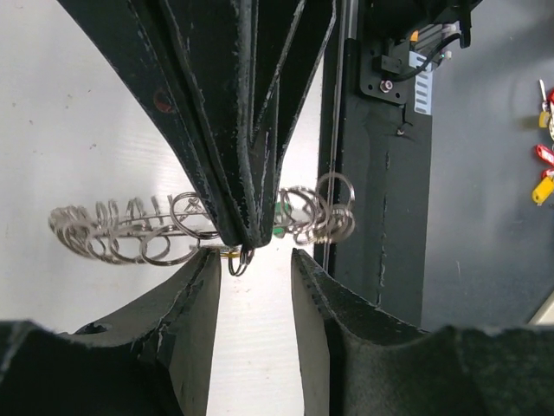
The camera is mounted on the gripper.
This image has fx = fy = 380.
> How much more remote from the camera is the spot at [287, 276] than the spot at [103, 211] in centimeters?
7.3
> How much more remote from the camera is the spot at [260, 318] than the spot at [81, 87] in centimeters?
6.3
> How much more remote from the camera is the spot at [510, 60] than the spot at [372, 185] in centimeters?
11.5
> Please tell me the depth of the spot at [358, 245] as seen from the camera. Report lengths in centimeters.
41.5
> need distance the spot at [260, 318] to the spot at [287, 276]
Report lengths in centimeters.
4.8
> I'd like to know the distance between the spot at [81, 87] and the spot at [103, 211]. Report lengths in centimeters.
10.1
